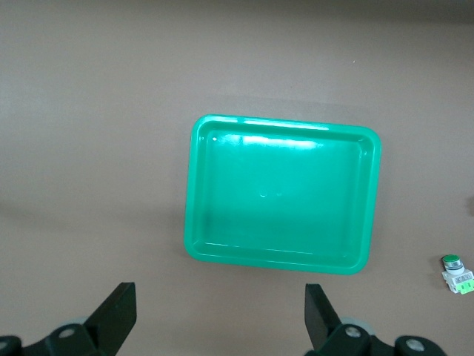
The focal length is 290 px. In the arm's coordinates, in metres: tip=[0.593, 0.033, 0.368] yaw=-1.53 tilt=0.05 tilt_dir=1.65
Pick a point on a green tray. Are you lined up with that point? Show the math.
Green tray: pixel (285, 124)
Going straight down, the gripper lands at: (244, 196)
Error right in the image ≈ 0.073 m
Error up in the image ≈ 0.129 m
Image right, in the arm's axes = (cos(yaw), sin(yaw)) = (cos(-1.53), sin(-1.53)) = (0.041, -0.999)
Image up, in the arm's axes = (-sin(yaw), cos(yaw)) = (0.999, 0.041)
Move = error right * image right + error up * image up = 0.073 * (0.041, -0.999) + 0.129 * (0.999, 0.041) = (0.132, -0.068) m
Target = tip + move = (0.593, 0.033) + (0.132, -0.068) = (0.725, -0.035) m
Distance to move = sqrt(0.132^2 + (-0.068)^2) = 0.148 m
Lined up (within 0.02 m)? 0.148 >= 0.02, so no
